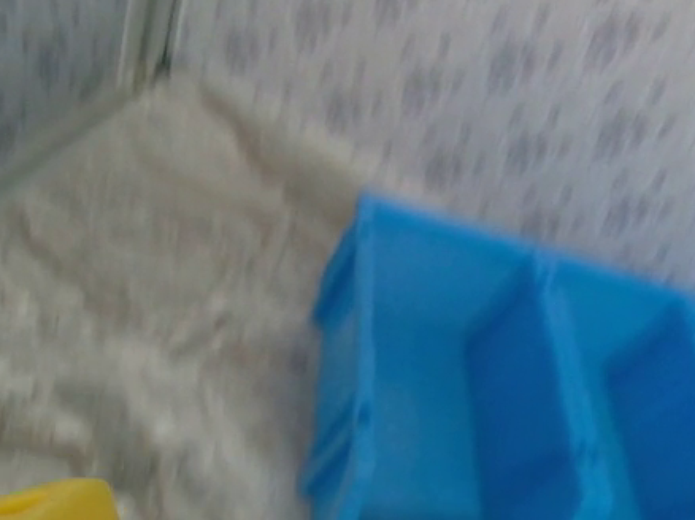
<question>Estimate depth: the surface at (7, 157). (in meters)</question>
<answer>0.511 metres</answer>
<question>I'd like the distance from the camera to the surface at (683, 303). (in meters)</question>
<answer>0.498 metres</answer>
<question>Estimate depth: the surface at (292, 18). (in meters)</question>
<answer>0.585 metres</answer>
